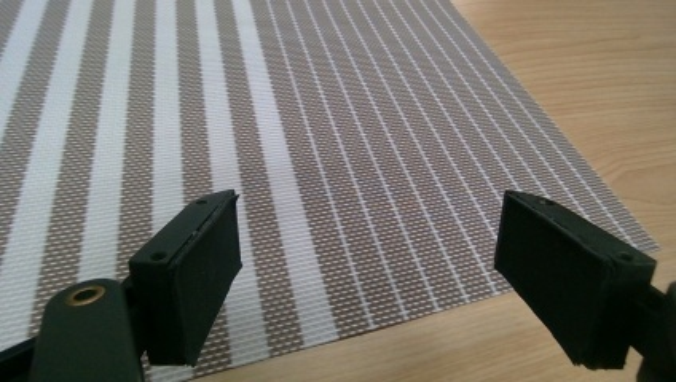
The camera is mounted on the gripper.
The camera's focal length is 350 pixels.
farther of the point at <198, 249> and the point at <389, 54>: point at <389, 54>
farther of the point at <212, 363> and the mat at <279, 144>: mat at <279, 144>
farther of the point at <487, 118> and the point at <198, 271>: point at <487, 118>
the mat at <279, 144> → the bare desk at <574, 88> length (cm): 19
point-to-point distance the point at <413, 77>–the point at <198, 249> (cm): 17
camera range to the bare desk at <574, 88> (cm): 22
